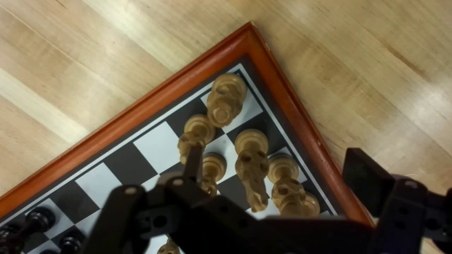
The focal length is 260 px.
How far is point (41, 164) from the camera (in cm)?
28.4
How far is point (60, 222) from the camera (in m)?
0.282
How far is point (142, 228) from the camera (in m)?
0.109
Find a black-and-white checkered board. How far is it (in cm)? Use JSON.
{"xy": [134, 161], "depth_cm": 25.2}
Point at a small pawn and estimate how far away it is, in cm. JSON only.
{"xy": [295, 202], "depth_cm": 17.8}
